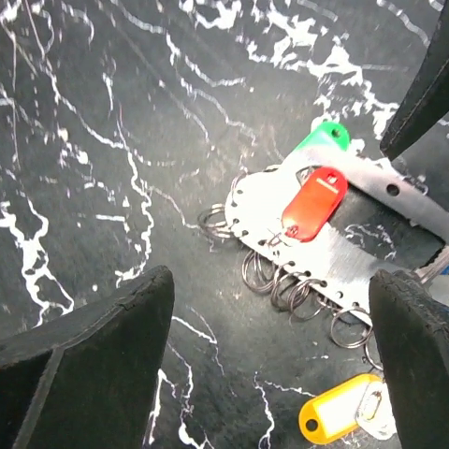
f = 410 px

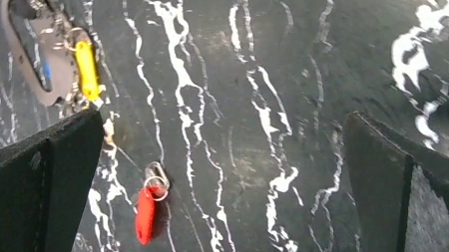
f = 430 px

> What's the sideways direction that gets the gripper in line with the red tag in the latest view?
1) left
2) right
1
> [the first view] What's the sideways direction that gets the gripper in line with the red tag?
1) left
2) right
2
